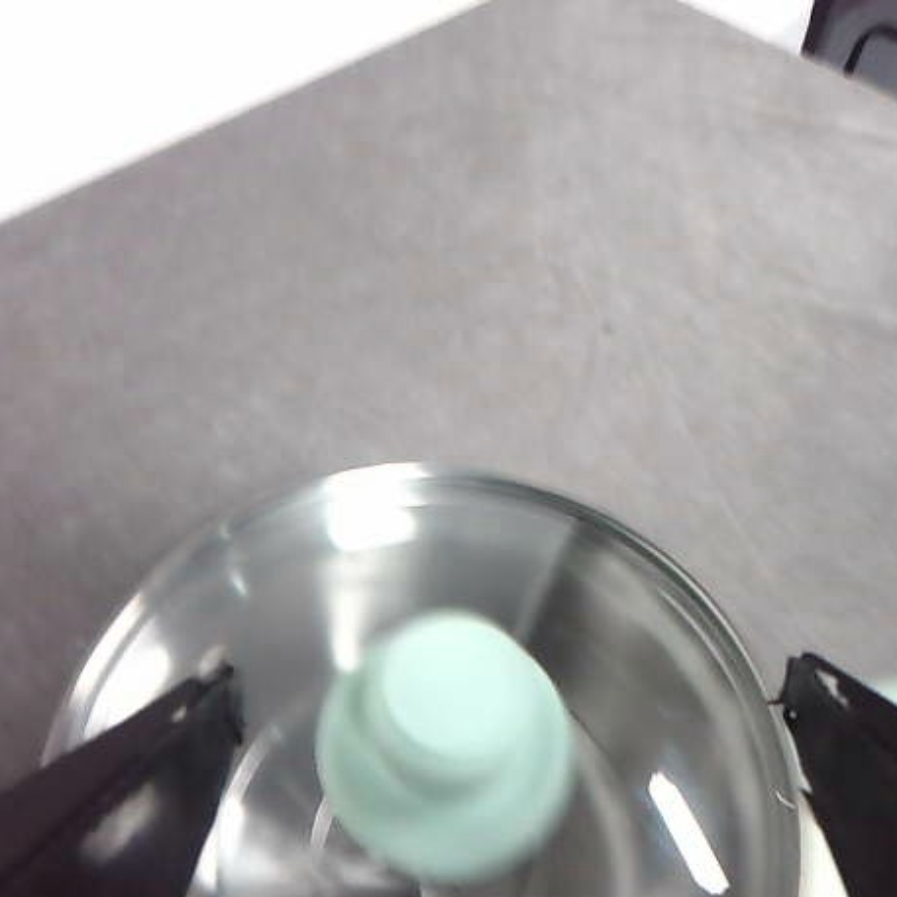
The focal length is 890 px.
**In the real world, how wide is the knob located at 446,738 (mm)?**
Approximately 50 mm.

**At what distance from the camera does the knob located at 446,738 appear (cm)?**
Approximately 15.3 cm.

